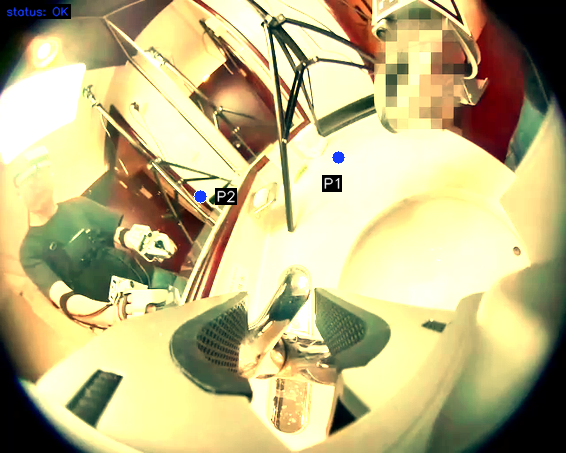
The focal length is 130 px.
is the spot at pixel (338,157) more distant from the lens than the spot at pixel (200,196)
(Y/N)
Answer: N
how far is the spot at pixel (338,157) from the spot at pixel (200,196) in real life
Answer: about 0.926 metres
